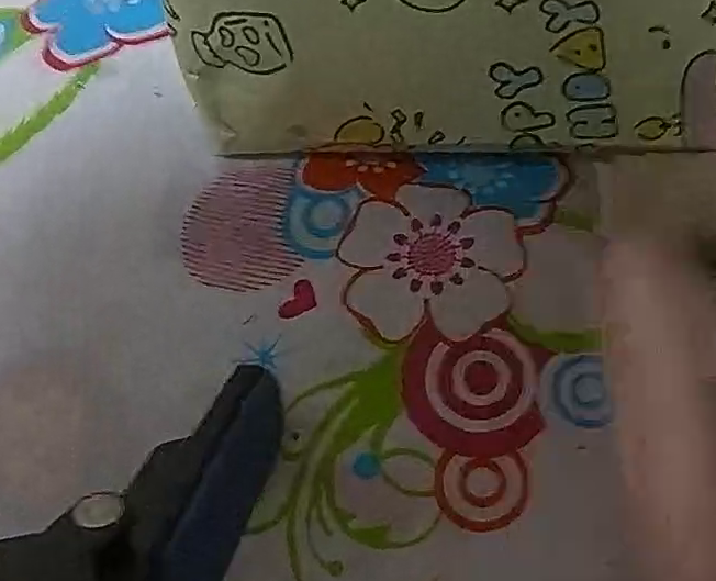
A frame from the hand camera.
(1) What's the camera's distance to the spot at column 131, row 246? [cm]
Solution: about 15.8 centimetres
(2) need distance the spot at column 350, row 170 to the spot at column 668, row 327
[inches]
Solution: about 3.3 inches
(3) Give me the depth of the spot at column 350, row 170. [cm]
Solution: about 16.7 centimetres
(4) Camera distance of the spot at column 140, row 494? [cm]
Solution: about 8.6 centimetres
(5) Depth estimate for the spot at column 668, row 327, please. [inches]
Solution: about 5.2 inches
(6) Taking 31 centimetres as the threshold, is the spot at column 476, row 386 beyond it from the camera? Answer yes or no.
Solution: no
